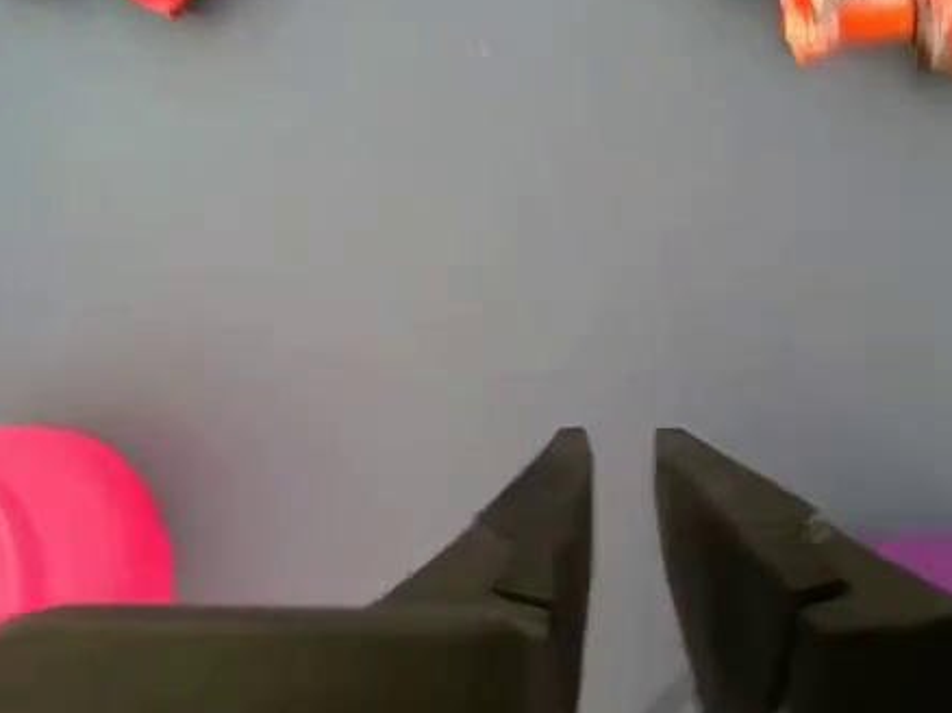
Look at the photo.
The fingertips would draw level with the pink basket seen at <9, 520> after a forward move of 71 mm.
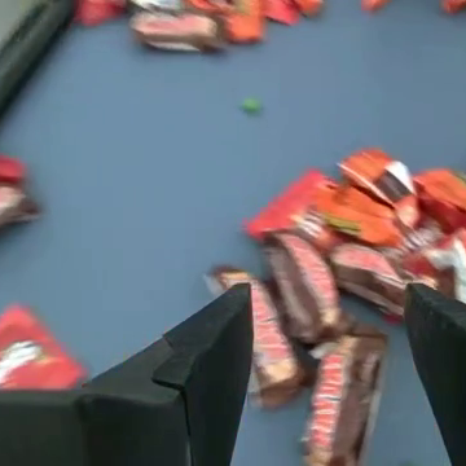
The fingertips would draw level with the red wrapper seen at <13, 357> after a forward move of 125 mm.
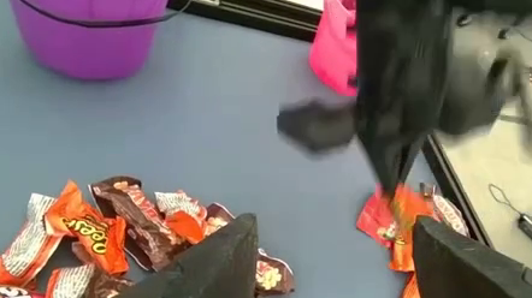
The fingertips would draw level with the pink basket seen at <335, 45> after a forward move of 420 mm.
